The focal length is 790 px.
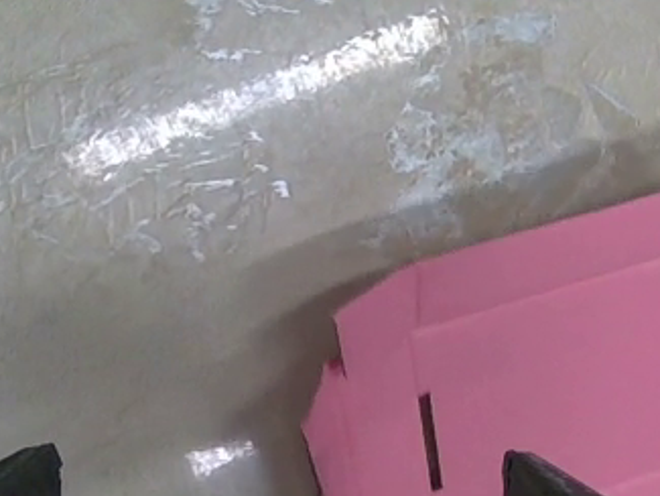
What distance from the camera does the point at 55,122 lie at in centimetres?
21.0

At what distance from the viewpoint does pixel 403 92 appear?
0.239 metres

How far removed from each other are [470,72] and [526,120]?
0.94 inches

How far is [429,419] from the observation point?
0.750ft

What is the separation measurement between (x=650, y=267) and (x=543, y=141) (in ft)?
0.167

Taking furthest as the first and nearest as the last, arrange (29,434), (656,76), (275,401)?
(656,76), (275,401), (29,434)

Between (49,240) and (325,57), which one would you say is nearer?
(49,240)

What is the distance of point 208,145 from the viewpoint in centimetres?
22.2

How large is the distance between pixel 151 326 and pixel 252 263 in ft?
0.110

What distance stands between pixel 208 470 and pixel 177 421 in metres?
0.017

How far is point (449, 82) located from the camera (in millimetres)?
243

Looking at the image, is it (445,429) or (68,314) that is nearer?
(68,314)

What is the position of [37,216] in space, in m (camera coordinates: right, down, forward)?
(-0.077, -0.008, 0.208)

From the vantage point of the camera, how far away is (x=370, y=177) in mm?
236

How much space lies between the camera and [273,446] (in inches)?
9.00

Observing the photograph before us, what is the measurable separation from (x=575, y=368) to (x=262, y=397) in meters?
0.096

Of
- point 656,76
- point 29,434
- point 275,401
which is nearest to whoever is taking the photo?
point 29,434

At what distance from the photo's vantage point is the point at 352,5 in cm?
23.4

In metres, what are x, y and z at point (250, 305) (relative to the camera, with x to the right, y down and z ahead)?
(-0.023, 0.017, 0.226)

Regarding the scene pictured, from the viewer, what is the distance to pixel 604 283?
23.8 centimetres

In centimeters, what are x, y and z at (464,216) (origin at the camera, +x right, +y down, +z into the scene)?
(4.1, -0.9, 24.6)

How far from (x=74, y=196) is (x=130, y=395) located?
0.056 metres
